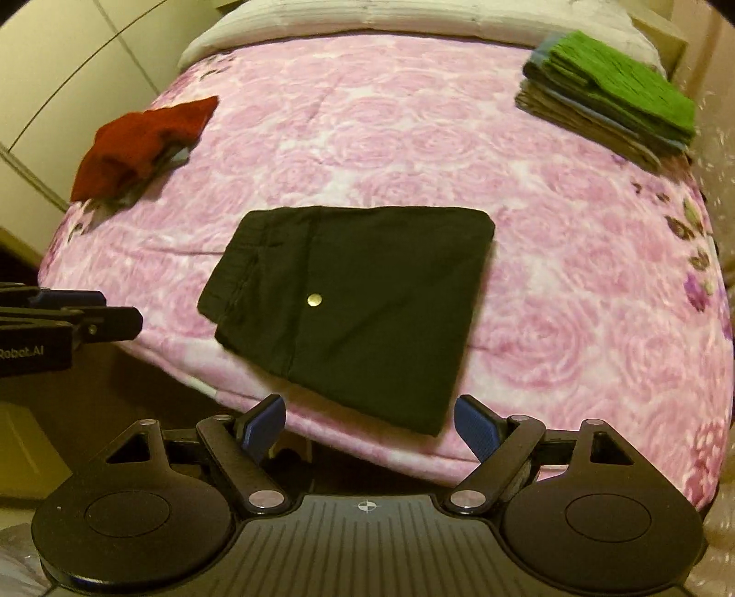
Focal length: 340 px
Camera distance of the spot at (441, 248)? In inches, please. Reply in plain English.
The spot at (441, 248) has a depth from the camera of 13.8 in.
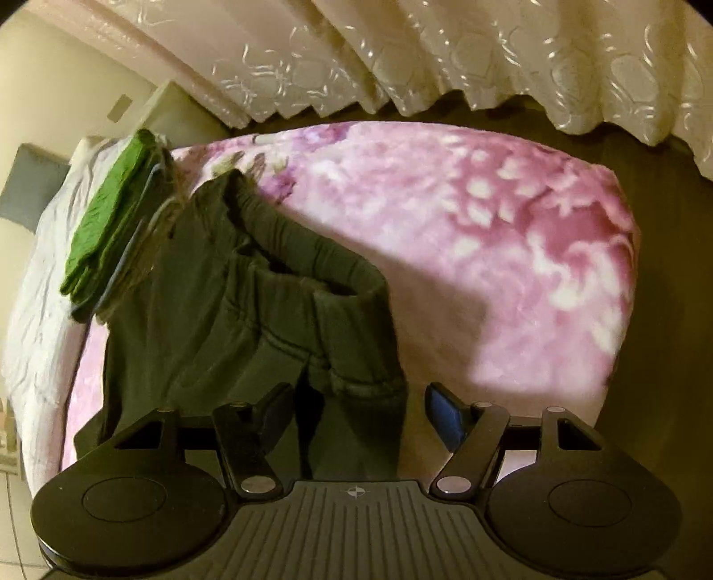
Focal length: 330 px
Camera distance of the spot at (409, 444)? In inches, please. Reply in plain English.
The spot at (409, 444) has a depth from the camera of 5.8 in.
